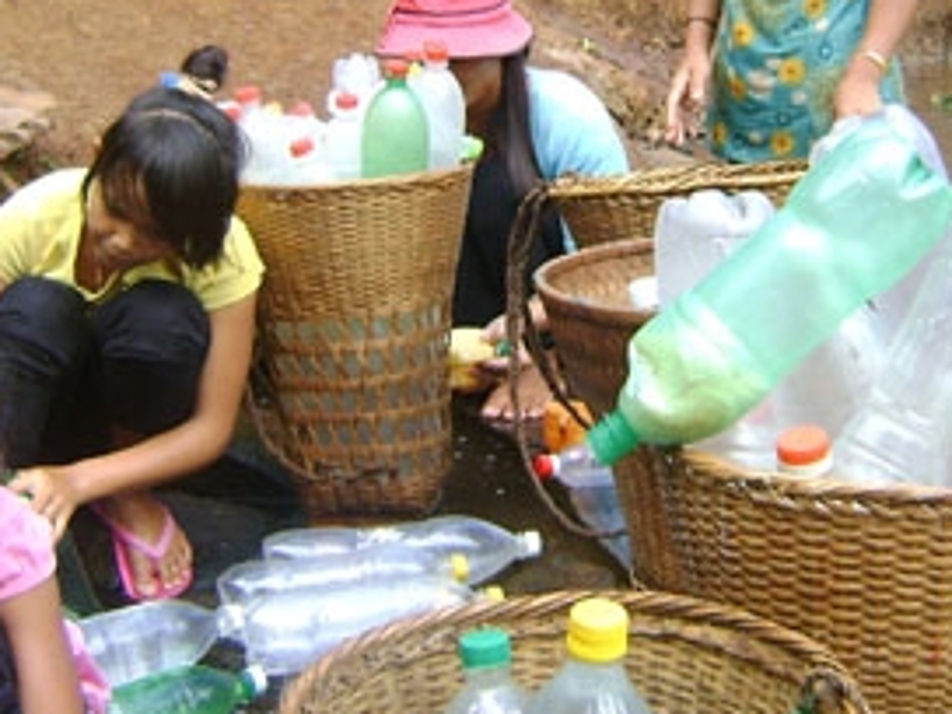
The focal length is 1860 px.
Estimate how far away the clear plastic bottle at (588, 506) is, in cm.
319.1
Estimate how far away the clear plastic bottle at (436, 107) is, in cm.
334.0
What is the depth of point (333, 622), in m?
2.877
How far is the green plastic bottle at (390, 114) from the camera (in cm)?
323.0
